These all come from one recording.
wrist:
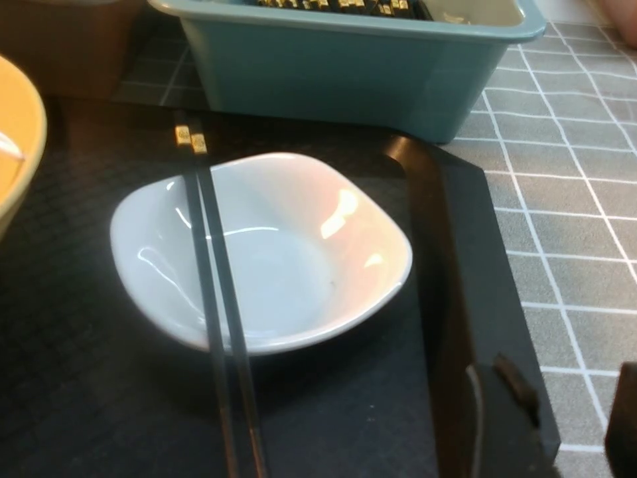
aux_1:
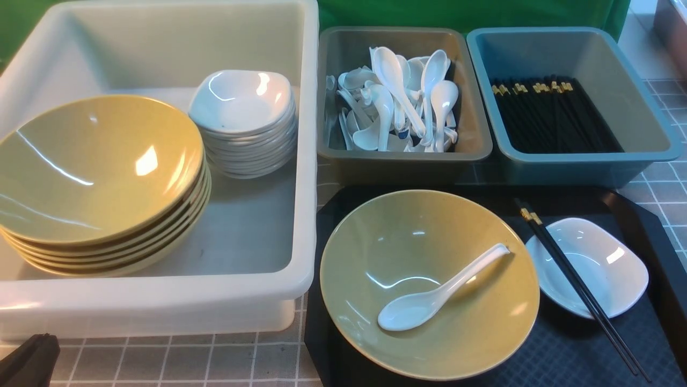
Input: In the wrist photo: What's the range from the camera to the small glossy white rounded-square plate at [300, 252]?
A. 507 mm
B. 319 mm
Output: B
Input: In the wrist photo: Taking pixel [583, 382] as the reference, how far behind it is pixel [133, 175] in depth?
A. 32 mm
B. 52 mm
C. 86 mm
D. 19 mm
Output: C
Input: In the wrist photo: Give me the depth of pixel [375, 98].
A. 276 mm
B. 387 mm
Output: B
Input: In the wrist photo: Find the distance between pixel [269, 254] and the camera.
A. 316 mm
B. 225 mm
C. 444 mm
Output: A
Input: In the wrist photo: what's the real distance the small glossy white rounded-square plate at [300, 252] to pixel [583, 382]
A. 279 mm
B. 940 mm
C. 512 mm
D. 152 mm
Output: D
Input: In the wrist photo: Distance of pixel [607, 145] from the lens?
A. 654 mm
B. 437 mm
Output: B
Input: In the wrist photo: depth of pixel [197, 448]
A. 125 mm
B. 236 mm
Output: B
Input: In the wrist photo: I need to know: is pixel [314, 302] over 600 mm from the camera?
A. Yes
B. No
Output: B
